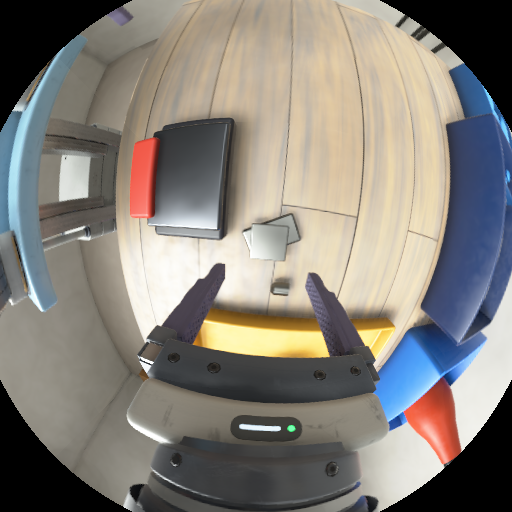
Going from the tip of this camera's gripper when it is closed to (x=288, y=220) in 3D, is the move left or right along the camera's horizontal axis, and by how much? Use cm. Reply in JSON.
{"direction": "right", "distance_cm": 4.2}

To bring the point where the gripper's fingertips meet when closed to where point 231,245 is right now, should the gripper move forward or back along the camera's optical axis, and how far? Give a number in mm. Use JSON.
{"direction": "forward", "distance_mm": 129}

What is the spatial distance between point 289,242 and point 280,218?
4.2 cm

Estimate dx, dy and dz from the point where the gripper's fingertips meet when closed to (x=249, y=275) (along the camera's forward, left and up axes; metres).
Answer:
(0.145, 0.022, -0.016)

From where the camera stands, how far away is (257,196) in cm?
26.6

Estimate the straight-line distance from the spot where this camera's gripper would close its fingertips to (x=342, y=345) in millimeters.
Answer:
104

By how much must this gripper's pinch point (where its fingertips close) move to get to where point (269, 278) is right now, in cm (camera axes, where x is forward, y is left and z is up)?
(14.4, -1.5, -2.2)

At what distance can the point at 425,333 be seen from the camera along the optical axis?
293 millimetres

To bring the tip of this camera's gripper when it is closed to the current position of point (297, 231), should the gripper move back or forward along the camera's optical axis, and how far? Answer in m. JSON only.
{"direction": "forward", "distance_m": 0.104}

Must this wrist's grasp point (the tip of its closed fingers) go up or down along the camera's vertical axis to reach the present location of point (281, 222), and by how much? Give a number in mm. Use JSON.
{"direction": "up", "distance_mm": 73}

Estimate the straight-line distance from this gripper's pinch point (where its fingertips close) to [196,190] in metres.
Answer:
0.152

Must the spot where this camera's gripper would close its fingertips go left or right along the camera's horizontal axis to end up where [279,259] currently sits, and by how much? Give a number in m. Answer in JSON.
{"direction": "right", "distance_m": 0.029}

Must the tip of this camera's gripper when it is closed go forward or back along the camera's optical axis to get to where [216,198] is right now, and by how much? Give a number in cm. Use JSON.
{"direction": "forward", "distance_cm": 5.1}

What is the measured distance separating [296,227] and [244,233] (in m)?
0.085

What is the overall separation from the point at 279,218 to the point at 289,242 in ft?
0.140

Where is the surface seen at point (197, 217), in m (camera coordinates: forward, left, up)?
(0.228, 0.082, 0.054)

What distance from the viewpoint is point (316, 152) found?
0.235 m

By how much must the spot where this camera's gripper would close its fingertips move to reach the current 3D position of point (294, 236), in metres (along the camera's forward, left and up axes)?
(0.106, -0.053, 0.051)

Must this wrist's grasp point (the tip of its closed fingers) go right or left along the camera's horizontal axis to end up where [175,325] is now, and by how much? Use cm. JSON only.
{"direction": "left", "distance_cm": 5.2}

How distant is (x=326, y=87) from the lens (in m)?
0.186
